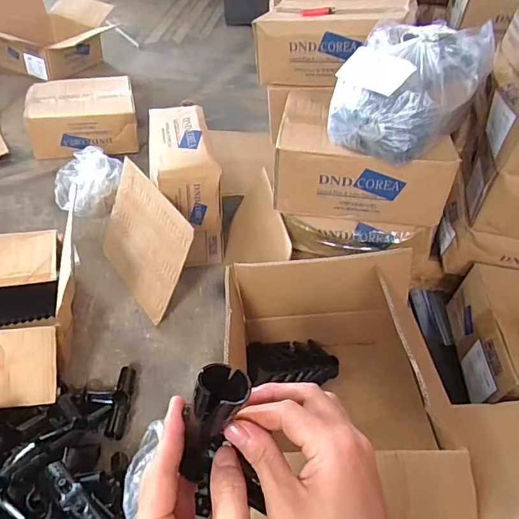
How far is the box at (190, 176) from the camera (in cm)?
110.1
